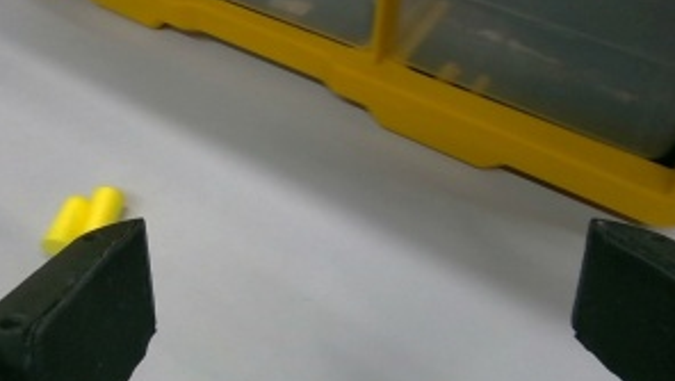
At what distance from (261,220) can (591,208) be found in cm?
12.9

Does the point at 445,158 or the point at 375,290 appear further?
the point at 445,158

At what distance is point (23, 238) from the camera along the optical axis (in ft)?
0.595

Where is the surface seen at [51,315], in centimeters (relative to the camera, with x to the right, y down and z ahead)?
(-3.7, 1.6, 6.2)

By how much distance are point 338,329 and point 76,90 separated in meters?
0.175

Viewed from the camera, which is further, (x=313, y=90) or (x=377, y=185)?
(x=313, y=90)

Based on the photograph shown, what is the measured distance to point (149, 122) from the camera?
0.733 feet

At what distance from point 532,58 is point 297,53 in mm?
101

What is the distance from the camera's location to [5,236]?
0.182 meters

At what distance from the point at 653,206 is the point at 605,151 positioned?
25 millimetres

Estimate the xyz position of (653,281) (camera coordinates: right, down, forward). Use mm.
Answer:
(50, 14, 79)

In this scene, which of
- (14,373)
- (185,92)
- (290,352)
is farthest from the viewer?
(185,92)

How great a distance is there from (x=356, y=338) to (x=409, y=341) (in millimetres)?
17

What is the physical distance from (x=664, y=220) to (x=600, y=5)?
0.078 meters

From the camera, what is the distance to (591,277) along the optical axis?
3.65 inches

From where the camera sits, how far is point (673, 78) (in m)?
0.162

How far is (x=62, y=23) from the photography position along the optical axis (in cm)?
27.2

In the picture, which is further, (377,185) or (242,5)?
(242,5)

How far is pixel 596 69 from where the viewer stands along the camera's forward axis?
173 mm

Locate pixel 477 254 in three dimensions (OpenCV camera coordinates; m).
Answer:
(0.051, 0.024, 0.183)

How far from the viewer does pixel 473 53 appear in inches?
7.65

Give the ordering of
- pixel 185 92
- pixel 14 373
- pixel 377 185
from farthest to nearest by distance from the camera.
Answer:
pixel 185 92 > pixel 377 185 > pixel 14 373

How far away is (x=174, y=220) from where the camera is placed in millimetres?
189
